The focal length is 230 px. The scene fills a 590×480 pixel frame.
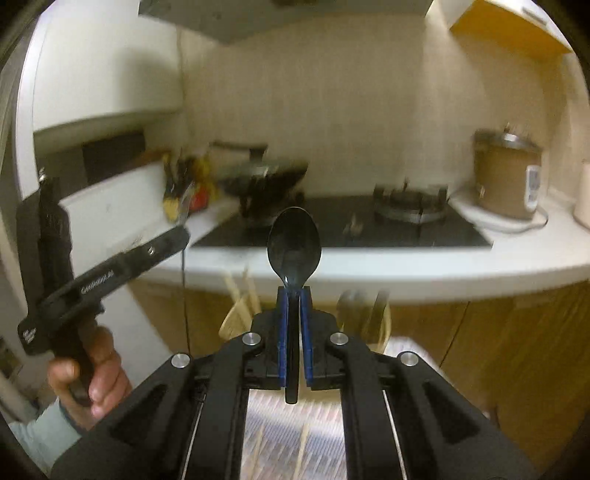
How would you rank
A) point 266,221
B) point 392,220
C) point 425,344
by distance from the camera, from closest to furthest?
1. point 425,344
2. point 392,220
3. point 266,221

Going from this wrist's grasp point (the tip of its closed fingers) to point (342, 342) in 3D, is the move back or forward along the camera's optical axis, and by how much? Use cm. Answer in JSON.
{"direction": "back", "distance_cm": 5.3}

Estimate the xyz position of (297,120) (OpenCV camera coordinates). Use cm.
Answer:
(1.5, -46.6, 79.8)

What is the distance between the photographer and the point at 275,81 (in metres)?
0.742

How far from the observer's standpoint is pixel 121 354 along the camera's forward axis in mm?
579

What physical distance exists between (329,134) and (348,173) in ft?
0.553

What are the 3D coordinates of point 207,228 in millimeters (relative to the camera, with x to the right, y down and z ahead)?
(-276, -39, 685)

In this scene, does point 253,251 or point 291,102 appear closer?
point 253,251

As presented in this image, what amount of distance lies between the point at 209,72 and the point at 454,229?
110.7cm

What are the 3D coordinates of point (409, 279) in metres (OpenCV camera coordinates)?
(0.180, 0.062, 0.319)

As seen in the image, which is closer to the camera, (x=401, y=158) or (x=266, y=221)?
(x=266, y=221)

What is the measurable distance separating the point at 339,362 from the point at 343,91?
2.897ft

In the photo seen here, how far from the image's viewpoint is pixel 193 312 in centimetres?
56.3

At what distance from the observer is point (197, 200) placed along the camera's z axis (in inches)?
34.48

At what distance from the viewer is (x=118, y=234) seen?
0.621 metres

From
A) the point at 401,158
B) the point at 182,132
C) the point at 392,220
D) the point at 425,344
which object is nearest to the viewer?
the point at 425,344

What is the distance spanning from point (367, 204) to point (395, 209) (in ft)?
0.388

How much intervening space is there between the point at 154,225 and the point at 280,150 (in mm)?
592

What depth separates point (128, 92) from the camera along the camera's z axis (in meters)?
0.563

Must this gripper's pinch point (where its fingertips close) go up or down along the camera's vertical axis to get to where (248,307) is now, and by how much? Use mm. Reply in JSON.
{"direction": "down", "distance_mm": 52}

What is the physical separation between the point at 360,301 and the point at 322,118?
752 mm

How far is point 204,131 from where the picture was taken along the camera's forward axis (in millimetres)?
914

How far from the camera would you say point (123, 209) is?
0.636 m

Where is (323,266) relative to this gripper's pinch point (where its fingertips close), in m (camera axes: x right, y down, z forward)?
(0.049, 0.009, 0.257)

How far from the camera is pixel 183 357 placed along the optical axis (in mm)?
66

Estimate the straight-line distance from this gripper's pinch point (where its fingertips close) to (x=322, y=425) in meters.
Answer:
0.233
